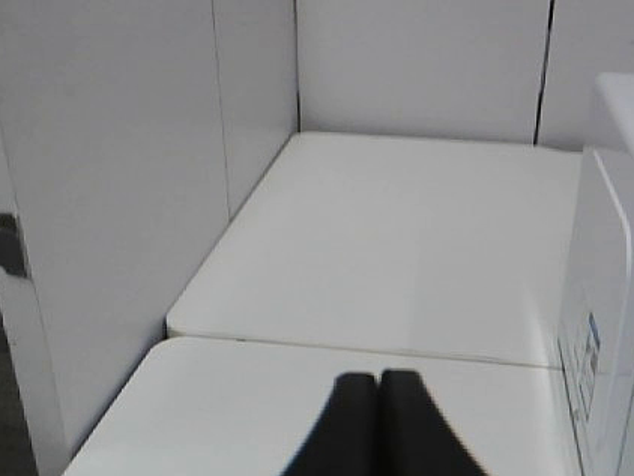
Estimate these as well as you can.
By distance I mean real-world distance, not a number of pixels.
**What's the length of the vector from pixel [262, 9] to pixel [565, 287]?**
52.5 cm

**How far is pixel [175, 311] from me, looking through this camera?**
74.3 cm

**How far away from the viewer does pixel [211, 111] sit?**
79.3 cm

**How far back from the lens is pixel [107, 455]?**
56.9 cm

